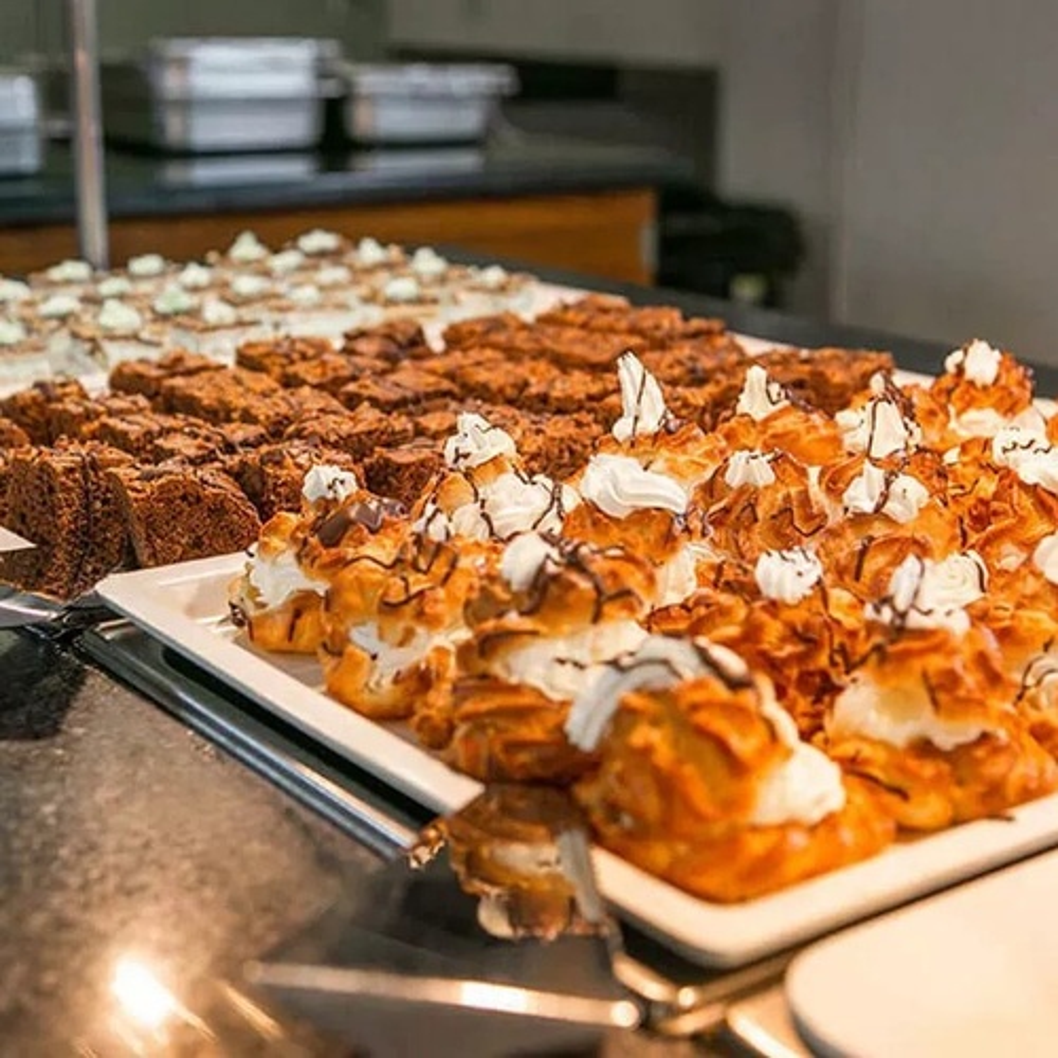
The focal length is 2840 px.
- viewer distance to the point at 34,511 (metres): 1.14
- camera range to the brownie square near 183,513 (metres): 1.12
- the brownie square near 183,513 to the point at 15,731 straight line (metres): 0.15
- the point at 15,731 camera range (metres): 1.00
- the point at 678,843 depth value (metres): 0.90
